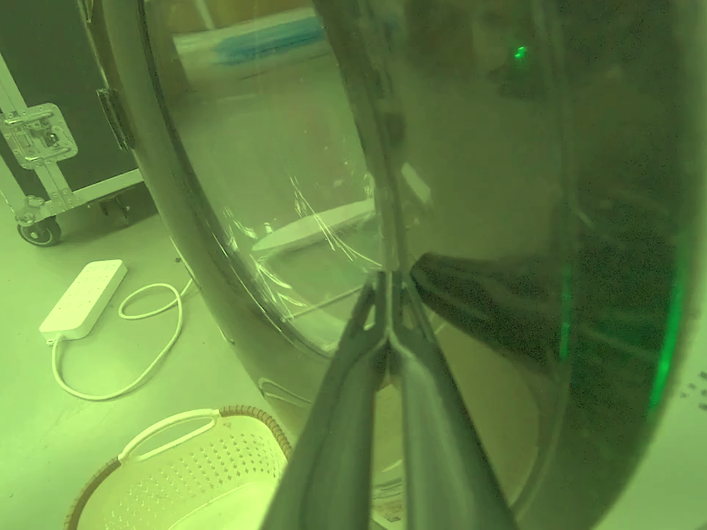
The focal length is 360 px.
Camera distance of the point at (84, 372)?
Depth: 71.9 centimetres.
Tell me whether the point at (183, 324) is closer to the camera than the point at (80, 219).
yes
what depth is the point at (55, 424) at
Close to 63.6 centimetres.
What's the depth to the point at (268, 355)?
Roughly 35.0 centimetres from the viewpoint.
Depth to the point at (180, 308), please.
83.7 centimetres.
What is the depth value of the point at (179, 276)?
Roughly 93.8 centimetres.
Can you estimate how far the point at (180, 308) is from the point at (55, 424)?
Best guess: 29.5 centimetres.
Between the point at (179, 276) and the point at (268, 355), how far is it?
The distance is about 69.1 centimetres.
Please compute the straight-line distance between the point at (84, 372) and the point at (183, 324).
Roughly 19.3 centimetres.
